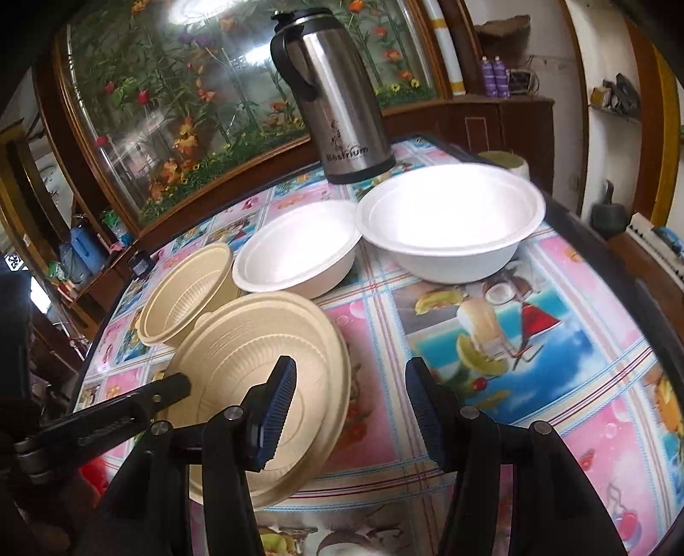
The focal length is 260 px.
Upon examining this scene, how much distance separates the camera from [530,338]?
14.0 centimetres

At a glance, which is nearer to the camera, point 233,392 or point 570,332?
point 570,332

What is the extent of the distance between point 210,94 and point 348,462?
138.4 cm

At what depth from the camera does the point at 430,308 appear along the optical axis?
0.186 metres

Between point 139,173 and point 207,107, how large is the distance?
0.544 metres

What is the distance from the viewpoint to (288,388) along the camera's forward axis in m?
0.100

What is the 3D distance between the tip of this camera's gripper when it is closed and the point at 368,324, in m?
0.069

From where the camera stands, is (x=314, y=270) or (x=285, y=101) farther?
(x=285, y=101)

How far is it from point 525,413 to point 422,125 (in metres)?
1.273

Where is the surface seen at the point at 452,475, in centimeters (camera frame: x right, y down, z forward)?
(5.4, 9.4, 10.5)

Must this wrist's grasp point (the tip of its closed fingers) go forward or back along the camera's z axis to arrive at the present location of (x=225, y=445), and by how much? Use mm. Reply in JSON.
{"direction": "back", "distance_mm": 71}

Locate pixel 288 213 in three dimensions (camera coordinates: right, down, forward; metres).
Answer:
(-0.066, -0.088, 0.273)

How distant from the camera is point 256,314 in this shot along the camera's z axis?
183mm

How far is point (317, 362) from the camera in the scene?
18.0 cm

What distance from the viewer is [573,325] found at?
13.1 cm

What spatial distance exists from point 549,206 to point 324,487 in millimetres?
322

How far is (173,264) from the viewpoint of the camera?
0.447 m

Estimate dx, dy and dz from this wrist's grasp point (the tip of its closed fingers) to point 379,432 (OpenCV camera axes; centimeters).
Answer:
(1.7, 4.3, 0.8)

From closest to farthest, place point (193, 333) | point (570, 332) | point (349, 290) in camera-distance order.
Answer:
point (570, 332) < point (193, 333) < point (349, 290)

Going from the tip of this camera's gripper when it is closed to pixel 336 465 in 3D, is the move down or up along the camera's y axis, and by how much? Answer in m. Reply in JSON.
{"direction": "down", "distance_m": 0.062}

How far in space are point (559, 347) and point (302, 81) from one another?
38.5cm

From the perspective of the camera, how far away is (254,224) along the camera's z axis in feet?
1.353

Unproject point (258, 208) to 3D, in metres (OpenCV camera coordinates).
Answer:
(-0.170, -0.160, 0.456)

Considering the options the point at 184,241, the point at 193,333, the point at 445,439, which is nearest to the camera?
the point at 445,439

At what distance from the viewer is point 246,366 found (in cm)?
19.7

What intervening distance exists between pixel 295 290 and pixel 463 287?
0.127 metres

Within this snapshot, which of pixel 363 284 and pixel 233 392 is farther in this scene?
pixel 363 284
